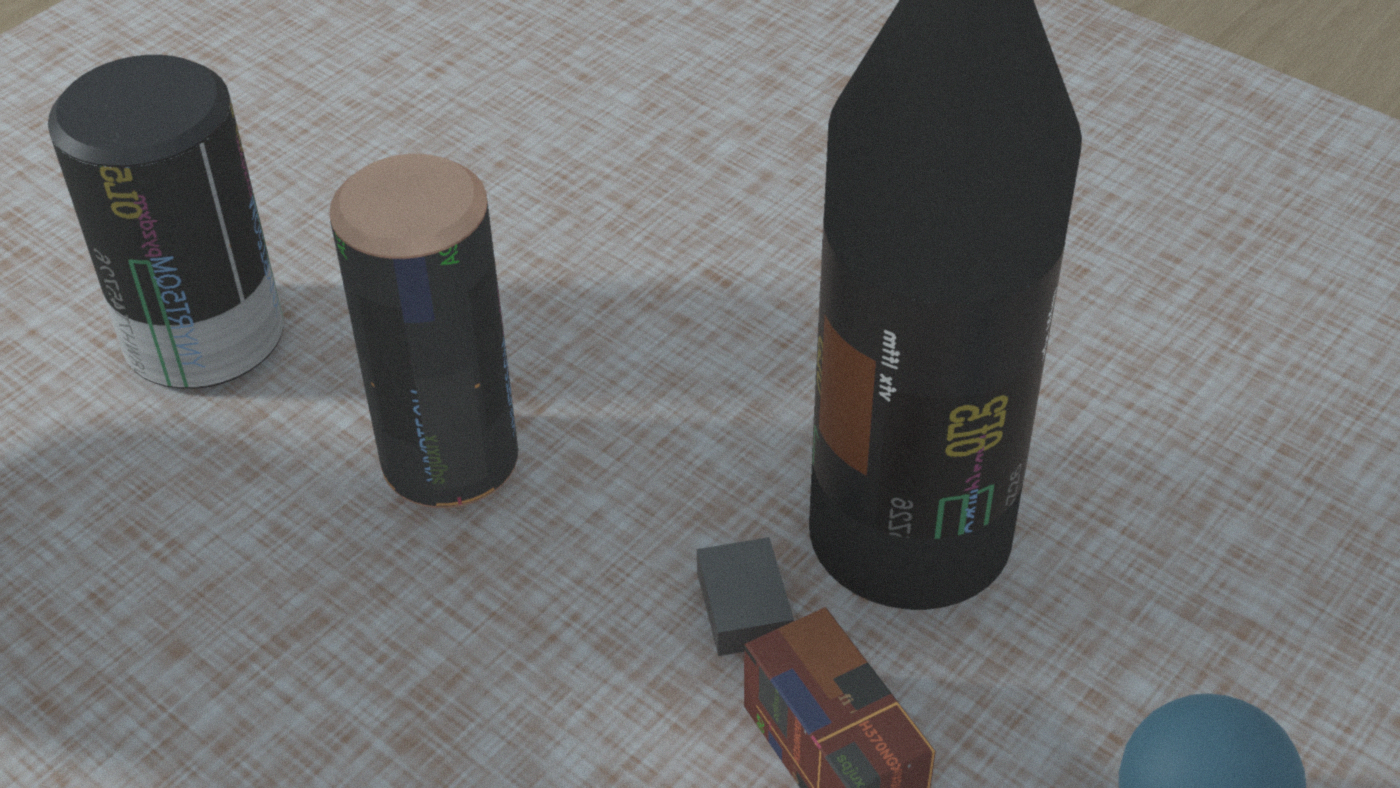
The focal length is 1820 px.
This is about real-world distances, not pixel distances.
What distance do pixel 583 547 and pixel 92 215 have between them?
0.719ft

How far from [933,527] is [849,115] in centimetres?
15.8

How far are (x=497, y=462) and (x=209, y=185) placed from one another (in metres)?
0.147

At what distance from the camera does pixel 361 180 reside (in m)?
0.615

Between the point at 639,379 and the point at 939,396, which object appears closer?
the point at 939,396

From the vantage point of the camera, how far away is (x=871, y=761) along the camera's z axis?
565 millimetres

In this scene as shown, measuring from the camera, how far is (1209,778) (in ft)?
1.778

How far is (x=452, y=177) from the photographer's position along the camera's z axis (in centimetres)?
61.6

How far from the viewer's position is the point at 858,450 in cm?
60.6

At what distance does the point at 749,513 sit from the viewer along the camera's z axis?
0.686 metres

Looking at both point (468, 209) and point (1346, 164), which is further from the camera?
point (1346, 164)

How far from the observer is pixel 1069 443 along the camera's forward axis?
27.90 inches

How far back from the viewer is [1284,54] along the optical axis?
2101mm

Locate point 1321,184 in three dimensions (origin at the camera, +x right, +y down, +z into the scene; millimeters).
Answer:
(280, -94, 817)

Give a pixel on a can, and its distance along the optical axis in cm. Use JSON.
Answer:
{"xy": [427, 326], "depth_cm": 61.7}

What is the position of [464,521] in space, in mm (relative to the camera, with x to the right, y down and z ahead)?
(-89, 48, 685)

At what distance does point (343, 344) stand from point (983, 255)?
32.0cm

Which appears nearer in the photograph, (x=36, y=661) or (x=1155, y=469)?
(x=36, y=661)
